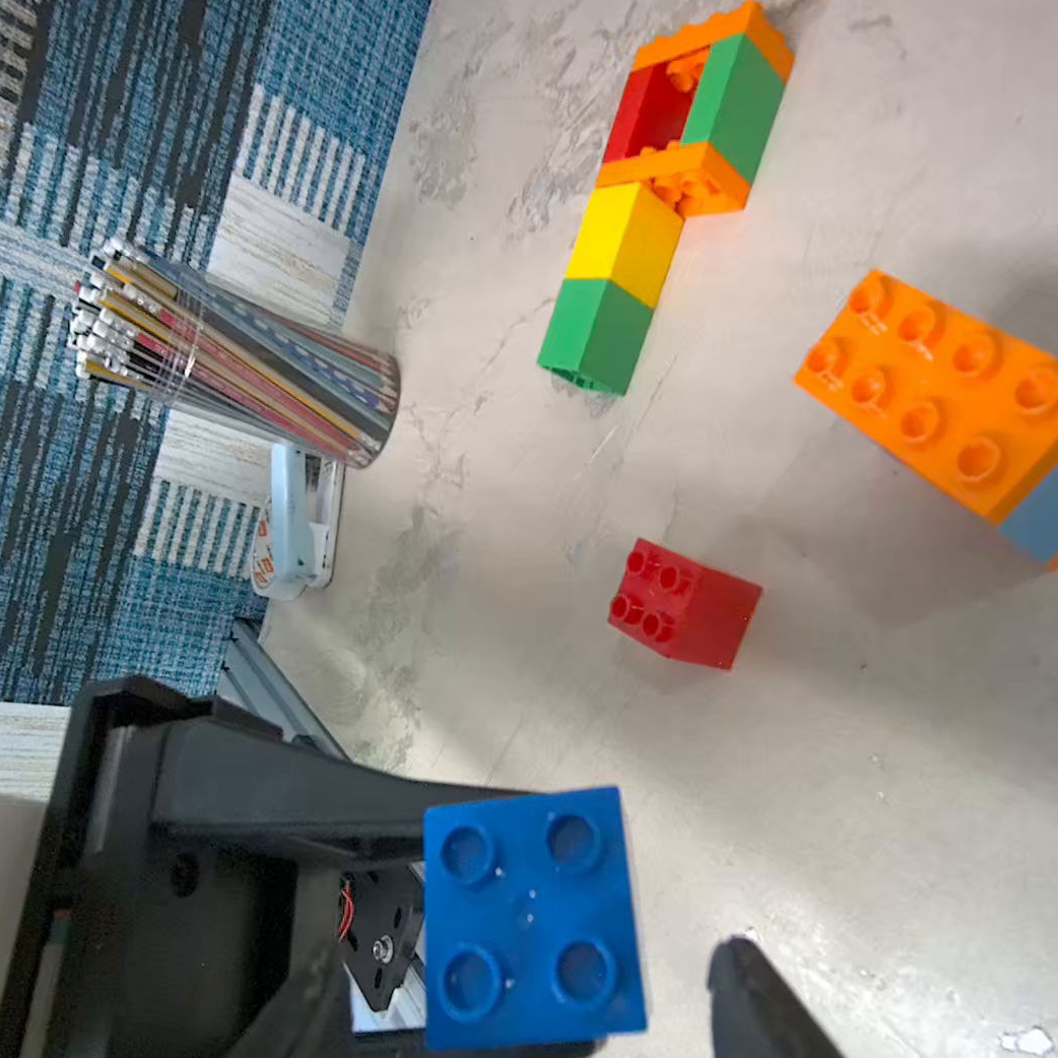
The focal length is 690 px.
Q1. Estimate the camera's range to the red brick at (687, 605). No need to be exact.
A1. 9 inches.

Q2. how long the red brick at (687, 605) in real life
No need to be exact.
A2. 2 inches.

Q3. Before the grasp: does the red brick at (687, 605) fit within a 0.69 inches grip aperture? Answer yes or no.
A3. No.

